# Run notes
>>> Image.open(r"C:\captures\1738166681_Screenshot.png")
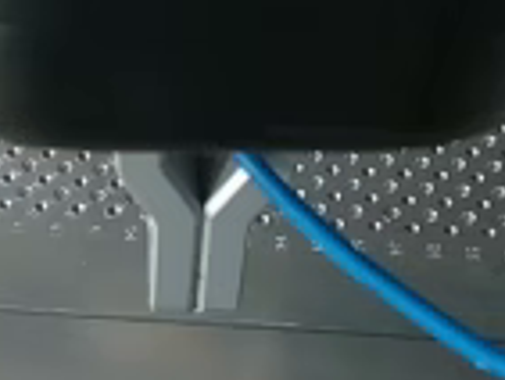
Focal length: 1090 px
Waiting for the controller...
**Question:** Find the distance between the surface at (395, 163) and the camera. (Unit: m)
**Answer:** 0.629m

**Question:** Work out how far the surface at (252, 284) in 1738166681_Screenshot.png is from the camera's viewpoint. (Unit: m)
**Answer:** 0.558m

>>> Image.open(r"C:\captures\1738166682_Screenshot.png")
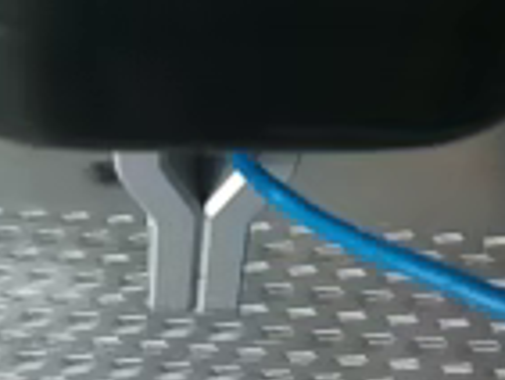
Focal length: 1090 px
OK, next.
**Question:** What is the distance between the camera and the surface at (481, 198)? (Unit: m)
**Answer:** 0.485m

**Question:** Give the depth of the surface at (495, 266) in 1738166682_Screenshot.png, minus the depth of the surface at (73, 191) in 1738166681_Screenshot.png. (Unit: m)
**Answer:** -0.121m

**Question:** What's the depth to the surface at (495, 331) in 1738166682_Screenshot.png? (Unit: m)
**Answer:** 0.451m

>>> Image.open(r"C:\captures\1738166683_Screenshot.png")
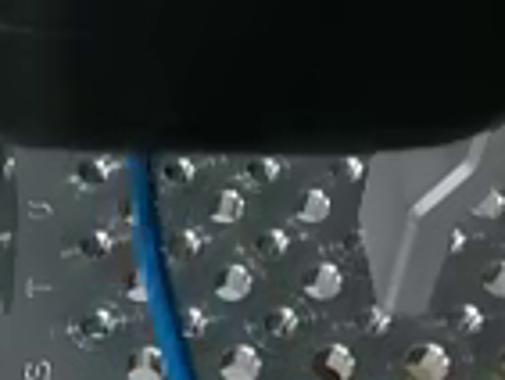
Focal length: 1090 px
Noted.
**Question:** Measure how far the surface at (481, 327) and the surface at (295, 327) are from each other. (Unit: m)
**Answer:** 0.041m

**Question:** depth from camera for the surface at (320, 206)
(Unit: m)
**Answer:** 0.256m

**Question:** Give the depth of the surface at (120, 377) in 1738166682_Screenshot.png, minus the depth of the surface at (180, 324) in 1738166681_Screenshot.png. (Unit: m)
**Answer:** -0.098m

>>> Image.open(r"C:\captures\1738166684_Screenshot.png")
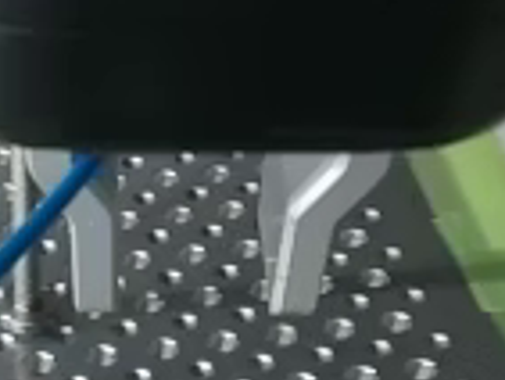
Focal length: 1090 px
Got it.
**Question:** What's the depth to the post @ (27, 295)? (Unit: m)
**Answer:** 0.338m

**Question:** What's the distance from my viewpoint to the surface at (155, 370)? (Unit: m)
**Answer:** 0.337m

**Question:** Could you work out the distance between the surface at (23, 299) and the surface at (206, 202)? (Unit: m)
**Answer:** 0.088m

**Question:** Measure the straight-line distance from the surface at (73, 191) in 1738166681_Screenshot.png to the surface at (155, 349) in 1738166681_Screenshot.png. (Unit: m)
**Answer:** 0.112m

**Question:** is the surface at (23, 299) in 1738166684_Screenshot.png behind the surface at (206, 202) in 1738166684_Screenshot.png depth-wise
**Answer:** No

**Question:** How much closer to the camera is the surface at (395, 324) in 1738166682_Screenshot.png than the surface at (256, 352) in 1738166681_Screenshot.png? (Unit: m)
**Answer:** 0.076m

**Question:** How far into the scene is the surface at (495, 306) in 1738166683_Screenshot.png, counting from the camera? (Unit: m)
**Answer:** 0.247m

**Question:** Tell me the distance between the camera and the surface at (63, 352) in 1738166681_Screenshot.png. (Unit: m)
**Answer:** 0.516m

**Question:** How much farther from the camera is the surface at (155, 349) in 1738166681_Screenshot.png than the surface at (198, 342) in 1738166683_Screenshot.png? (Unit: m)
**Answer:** 0.290m

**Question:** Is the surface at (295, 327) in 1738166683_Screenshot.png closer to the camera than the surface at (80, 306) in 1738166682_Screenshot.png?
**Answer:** Yes

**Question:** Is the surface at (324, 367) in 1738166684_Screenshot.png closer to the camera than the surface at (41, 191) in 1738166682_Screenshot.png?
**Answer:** Yes

